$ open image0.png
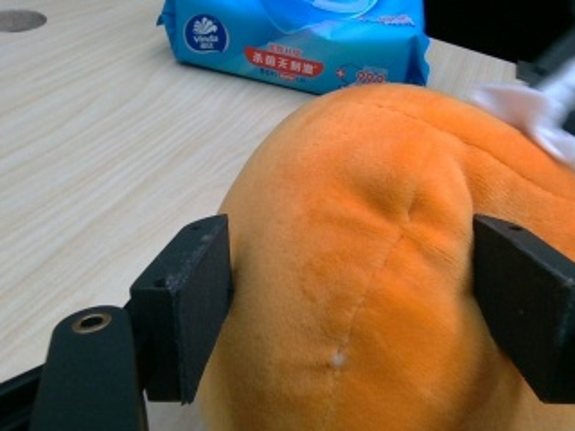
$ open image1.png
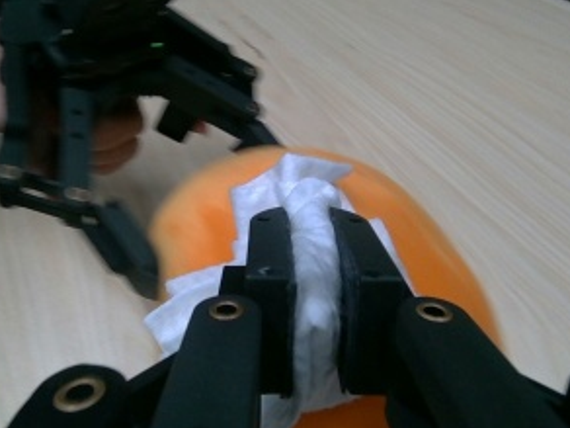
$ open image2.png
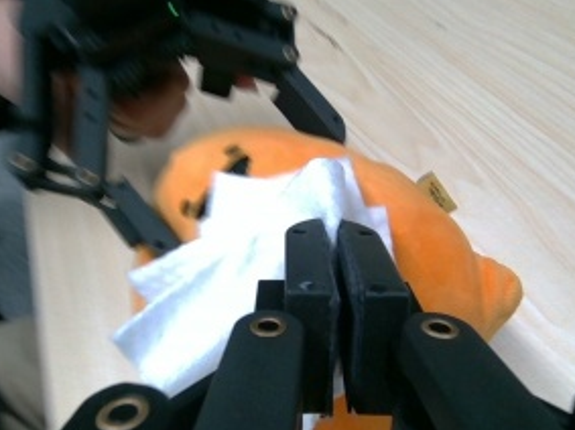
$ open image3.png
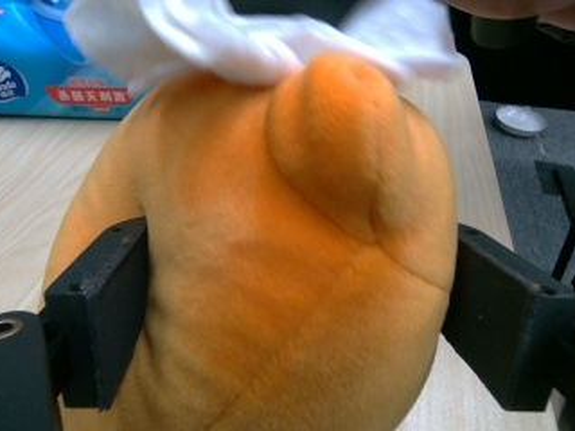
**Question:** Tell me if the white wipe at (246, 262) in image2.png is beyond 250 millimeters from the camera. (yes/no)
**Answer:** No

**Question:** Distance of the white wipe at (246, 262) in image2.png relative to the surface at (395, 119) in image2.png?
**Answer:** The surface at (395, 119) in image2.png and the white wipe at (246, 262) in image2.png sit about 228 millimeters from each other.

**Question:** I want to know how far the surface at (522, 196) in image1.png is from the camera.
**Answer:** Looking through the camera, the surface at (522, 196) in image1.png is about 282 millimeters away.

